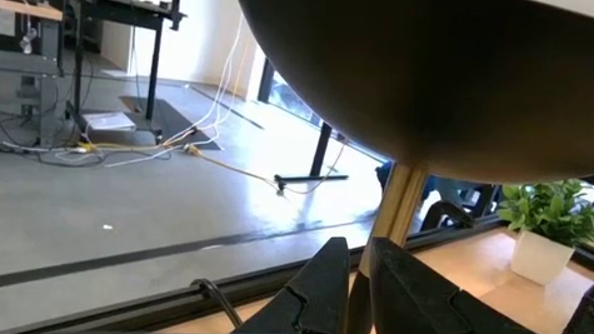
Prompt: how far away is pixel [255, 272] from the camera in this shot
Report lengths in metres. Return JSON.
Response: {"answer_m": 0.39}

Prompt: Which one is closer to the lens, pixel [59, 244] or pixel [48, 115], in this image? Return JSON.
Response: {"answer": "pixel [59, 244]"}

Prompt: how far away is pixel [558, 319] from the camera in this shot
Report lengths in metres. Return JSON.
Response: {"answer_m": 0.48}

